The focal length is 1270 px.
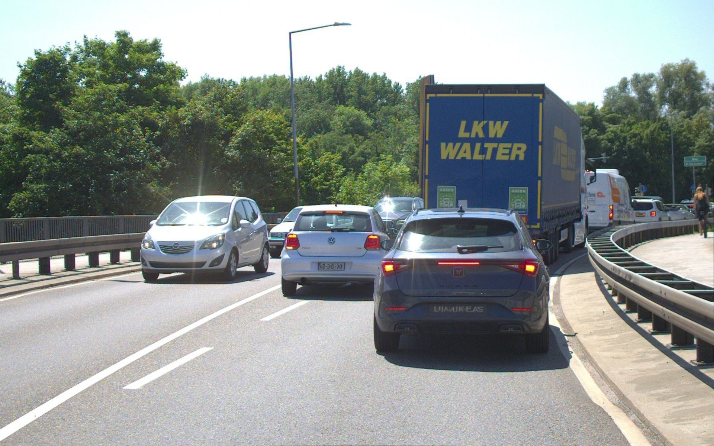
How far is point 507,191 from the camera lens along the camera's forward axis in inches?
1071

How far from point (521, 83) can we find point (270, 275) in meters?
6.78

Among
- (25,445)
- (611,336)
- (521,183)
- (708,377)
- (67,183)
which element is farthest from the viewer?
(67,183)

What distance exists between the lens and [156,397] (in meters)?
9.96

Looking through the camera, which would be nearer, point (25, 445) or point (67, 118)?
point (25, 445)

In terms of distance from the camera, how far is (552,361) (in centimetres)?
1229

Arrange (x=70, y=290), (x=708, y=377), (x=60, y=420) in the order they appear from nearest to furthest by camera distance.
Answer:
(x=60, y=420), (x=708, y=377), (x=70, y=290)

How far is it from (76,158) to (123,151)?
4294 mm

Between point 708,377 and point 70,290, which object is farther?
point 70,290

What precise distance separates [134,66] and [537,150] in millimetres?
31567

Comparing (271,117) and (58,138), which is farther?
(271,117)

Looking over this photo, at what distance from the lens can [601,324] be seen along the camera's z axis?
1522 centimetres

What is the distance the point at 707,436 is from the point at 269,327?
817 cm

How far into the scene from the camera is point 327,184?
217 ft

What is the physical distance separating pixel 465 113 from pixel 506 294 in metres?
16.1

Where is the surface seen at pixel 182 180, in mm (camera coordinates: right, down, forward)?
(-7111, -1549, 52531)

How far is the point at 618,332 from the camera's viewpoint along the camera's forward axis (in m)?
14.2

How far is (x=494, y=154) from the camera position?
27.2 metres

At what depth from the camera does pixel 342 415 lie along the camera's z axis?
919 cm

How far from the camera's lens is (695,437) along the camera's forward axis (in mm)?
8066

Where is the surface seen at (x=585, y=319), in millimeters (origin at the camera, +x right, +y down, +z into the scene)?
(2907, 1268, 16071)

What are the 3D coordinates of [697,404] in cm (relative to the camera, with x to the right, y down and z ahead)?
(245, 132, 909)

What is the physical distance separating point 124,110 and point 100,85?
4.28m
